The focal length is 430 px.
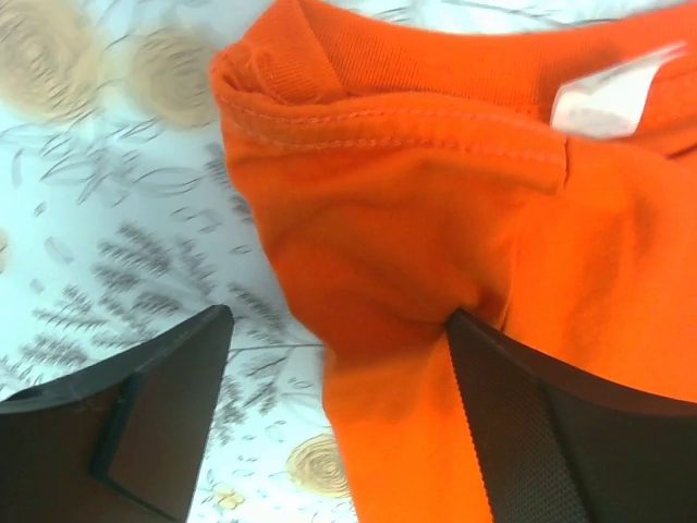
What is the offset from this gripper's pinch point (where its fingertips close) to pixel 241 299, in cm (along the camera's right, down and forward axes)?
(-3.4, -0.6, 0.2)

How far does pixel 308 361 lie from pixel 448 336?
0.173ft

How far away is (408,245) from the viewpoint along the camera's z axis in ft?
0.434

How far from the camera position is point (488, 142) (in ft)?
0.386

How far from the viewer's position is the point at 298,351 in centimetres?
16.0

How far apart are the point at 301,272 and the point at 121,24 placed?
87 millimetres

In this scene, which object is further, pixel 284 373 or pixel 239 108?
pixel 284 373

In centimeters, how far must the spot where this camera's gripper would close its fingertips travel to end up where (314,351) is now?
2.0

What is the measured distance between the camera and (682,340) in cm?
14.2

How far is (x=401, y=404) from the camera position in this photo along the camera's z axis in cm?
15.4

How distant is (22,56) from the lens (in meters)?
0.120

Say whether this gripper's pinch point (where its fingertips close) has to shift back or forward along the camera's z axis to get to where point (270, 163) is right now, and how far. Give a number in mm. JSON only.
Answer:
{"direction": "back", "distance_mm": 24}

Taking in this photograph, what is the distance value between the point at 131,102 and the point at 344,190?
6.8cm

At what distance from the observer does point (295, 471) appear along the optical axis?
0.186 meters

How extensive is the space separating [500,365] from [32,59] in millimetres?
152

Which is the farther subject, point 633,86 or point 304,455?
point 304,455

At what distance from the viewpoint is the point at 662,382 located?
14.8cm

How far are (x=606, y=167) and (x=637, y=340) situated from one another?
0.061 meters

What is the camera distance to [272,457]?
0.182m

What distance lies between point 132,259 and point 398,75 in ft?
0.344

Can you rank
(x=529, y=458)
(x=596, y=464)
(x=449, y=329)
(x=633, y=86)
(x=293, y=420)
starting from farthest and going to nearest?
(x=293, y=420) → (x=449, y=329) → (x=633, y=86) → (x=529, y=458) → (x=596, y=464)

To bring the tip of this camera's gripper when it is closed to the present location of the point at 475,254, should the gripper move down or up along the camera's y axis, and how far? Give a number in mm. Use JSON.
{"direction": "up", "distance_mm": 21}

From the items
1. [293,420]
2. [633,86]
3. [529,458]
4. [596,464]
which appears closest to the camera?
[596,464]

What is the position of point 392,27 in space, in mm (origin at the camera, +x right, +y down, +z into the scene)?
(14, -64, 114)

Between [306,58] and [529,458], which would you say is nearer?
[529,458]

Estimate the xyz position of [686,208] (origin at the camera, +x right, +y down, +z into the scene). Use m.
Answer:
(0.102, -0.017, 0.124)

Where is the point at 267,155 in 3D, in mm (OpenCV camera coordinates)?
(-21, -32, 124)
